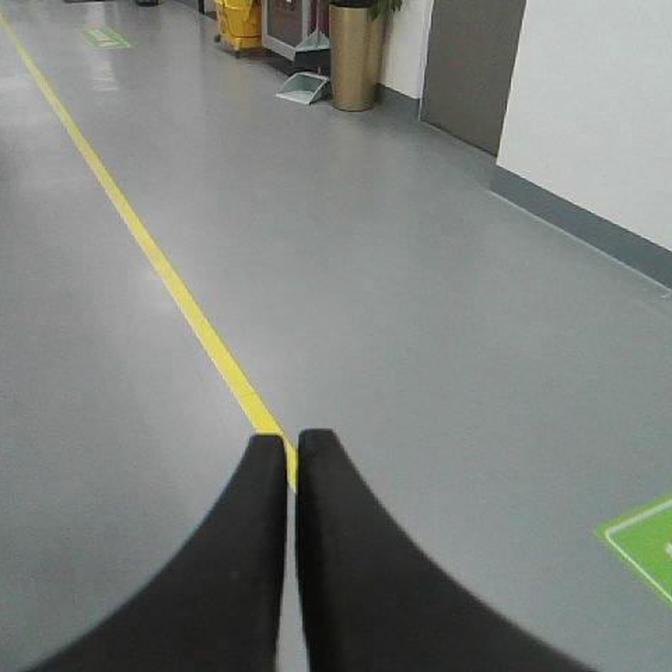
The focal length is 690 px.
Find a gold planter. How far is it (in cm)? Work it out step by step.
Pixel: (357, 35)
Opposite edges: (331, 57), (381, 57)
Span in pixels = 381 − 331 = 50 px
Physical span ≈ 26.5 cm
Distance = focal length × physical span ÷ span in pixels = 690 × 26.5 ÷ 50 = 365.7 cm
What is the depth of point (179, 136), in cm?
334.2
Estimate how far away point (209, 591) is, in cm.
7.1
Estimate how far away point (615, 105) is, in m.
2.22
